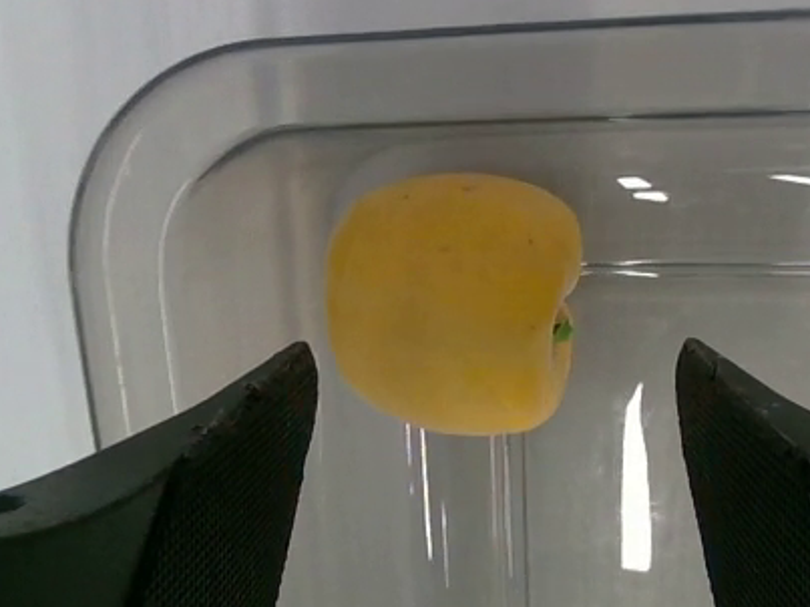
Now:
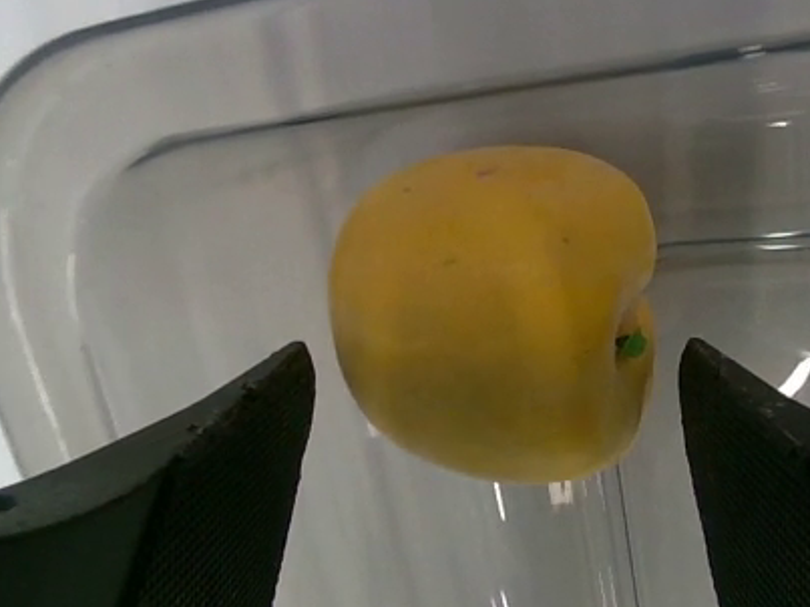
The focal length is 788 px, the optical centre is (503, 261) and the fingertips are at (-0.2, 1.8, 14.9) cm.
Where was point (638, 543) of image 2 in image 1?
[528, 498]
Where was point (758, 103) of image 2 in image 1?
[653, 161]
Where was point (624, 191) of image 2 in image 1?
[565, 214]
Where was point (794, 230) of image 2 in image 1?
[672, 259]
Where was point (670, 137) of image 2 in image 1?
[587, 180]
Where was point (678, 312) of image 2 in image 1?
[581, 315]
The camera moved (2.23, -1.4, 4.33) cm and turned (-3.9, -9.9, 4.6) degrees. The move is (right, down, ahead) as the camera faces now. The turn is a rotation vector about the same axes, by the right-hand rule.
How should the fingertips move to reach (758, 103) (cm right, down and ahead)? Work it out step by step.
Same point in image 1: (653, 161)
Lens distortion: small
With the camera's turn undone = (653, 161) rotated by (3.9, 9.9, -4.6) degrees = (792, 81)
Parallax in x = 792 - 758 = 34 px
Pixels from centre = 792 - 503 = 289 px
Depth = (focal length * move right - pixels from centre * move ahead) / parallax = (788 * 2.23 - 289 * 4.33) / 34 = (1757.24 - 1251.37) / 34 = 505.87 / 34 = 14.9 cm
Right of the camera = (x - centre x) * depth / focal length = (758 - 503) * 14.9 / 788 = 4.8 cm
Down from the camera = (y - centre y) * depth / focal length = (103 - 261) * 14.9 / 788 = -3.0 cm
Offset = (right, down, depth) - fingertips = (4.8, -3.0, 14.9) - (-0.2, 1.8, 14.9) = (5.0, -4.8, 0.0) cm
Between the fingers? no
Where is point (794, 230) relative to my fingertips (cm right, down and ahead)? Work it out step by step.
Same point in image 1: (672, 259)
Lens distortion: small
With the camera's turn undone = (672, 259) rotated by (3.9, 9.9, -4.6) degrees = (819, 184)
Parallax in y = 184 - 230 = -46 px
Pixels from centre = 184 - 261 = -77 px
Depth = (focal length * move down - pixels from centre * move ahead) / parallax = (788 * (-1.4) - (-77) * 4.33) / (-46) = (-1103.2 - (-333.41)) / (-46) = -769.79 / (-46) = 16.7 cm
Right of the camera = (x - centre x) * depth / focal length = (794 - 503) * 16.7 / 788 = 6.2 cm
Down from the camera = (y - centre y) * depth / focal length = (230 - 261) * 16.7 / 788 = -0.7 cm
Offset = (right, down, depth) - fingertips = (6.2, -0.7, 16.7) - (-0.2, 1.8, 14.9) = (6.4, -2.5, 1.8) cm
Between the fingers? no
